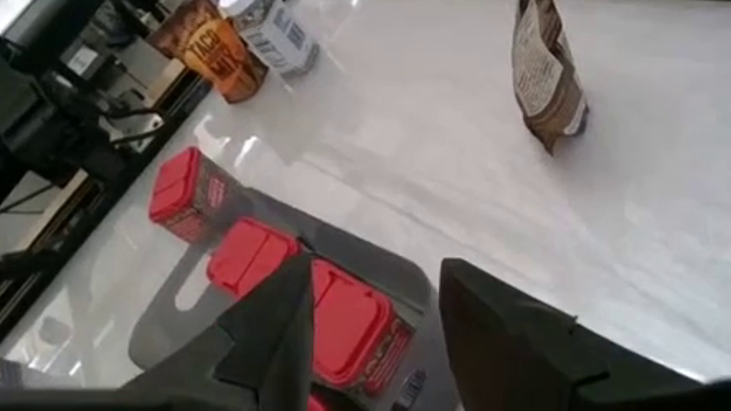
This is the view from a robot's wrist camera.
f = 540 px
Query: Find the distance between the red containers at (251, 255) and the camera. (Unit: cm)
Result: About 32.5 centimetres
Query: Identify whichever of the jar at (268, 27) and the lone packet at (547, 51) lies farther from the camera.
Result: The jar
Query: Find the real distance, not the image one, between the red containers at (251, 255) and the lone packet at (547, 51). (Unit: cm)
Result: About 21.3 centimetres
